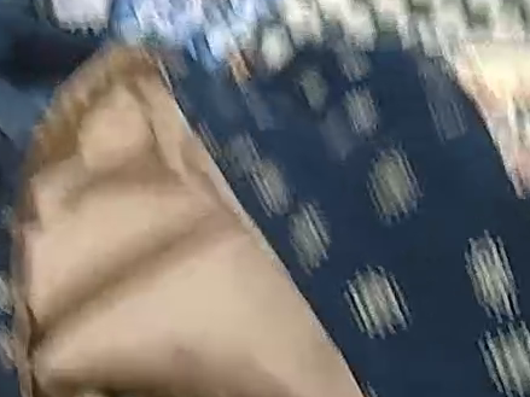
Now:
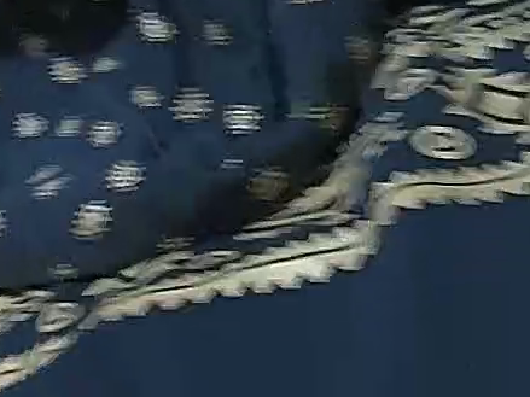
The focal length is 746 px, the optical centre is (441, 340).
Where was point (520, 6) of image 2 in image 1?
out of view
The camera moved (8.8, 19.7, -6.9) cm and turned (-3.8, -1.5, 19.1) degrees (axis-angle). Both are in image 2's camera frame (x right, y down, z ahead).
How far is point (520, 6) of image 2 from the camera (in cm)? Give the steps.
In image 1: out of view, so can't triangulate
Depth by eye ≈ 19.6 cm
